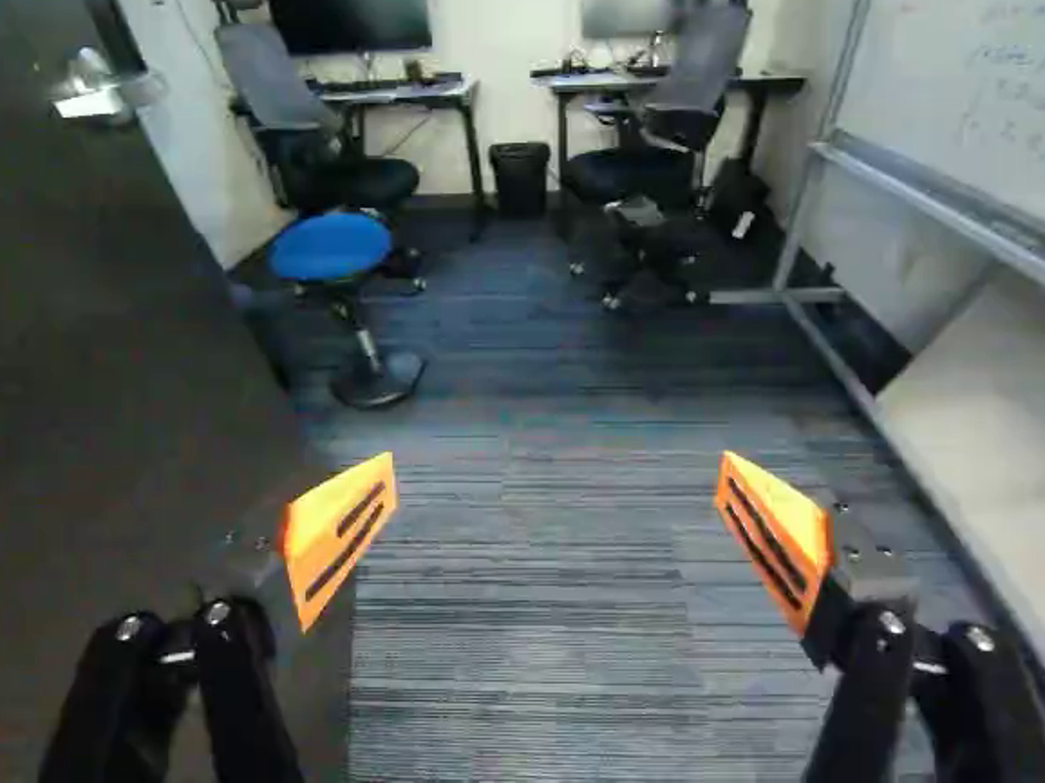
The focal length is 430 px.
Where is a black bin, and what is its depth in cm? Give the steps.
Pixel: (523, 178)
Endpoints: (496, 179), (546, 179)
Size in the image = 546 - 496 = 50 px
Actual size ≈ 31.9 cm
Depth = focal length · actual size / size in the image = 430 · 31.9 / 50 = 274.3 cm
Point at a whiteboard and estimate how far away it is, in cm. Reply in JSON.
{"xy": [1000, 78], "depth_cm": 83.0}
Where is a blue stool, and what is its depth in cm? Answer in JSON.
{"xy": [331, 248], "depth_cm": 118.6}
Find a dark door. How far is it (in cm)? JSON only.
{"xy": [114, 331], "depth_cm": 42.1}
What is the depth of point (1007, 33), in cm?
80.6
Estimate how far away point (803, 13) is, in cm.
206.7
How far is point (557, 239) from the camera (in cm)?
254.0
